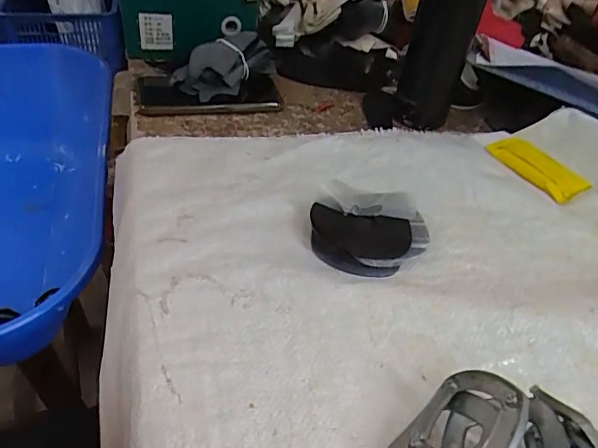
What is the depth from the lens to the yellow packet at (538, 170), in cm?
50.7
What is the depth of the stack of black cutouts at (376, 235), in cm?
40.2
